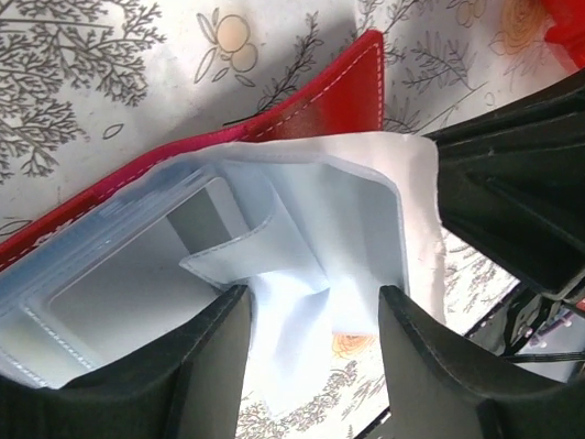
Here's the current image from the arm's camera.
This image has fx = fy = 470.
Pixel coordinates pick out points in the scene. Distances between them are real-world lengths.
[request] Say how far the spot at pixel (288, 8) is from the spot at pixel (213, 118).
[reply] 3.8 cm.
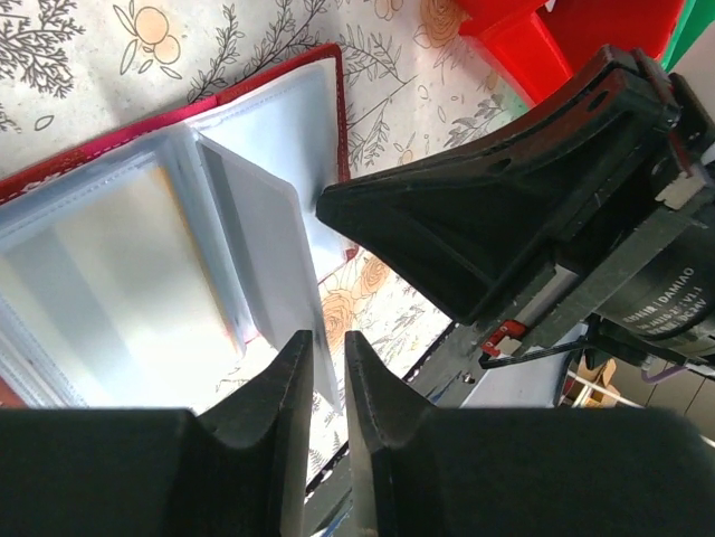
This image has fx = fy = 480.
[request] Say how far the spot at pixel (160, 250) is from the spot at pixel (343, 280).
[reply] 11.4 cm.
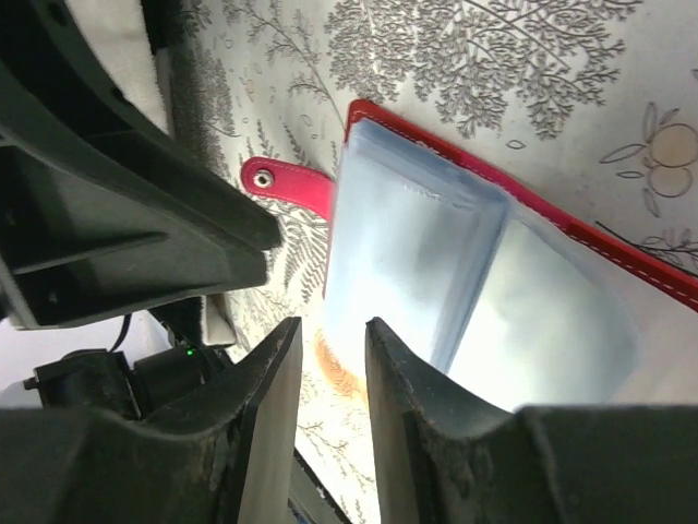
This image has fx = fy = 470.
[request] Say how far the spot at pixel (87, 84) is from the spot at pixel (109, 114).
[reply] 1.1 cm.
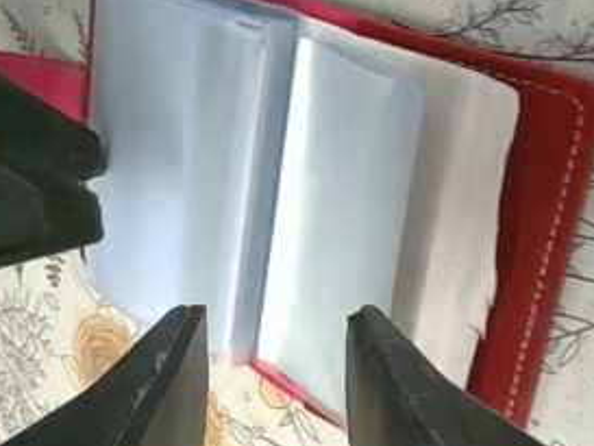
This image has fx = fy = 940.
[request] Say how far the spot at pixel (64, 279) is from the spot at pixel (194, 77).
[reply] 12.2 cm.
